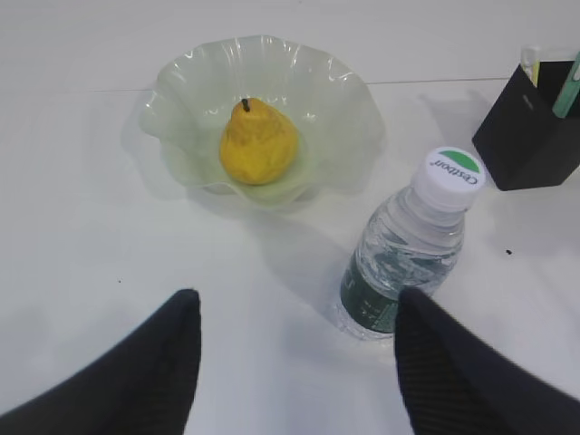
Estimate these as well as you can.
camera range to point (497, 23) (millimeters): 636
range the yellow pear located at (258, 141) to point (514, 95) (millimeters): 245
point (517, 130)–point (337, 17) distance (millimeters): 299
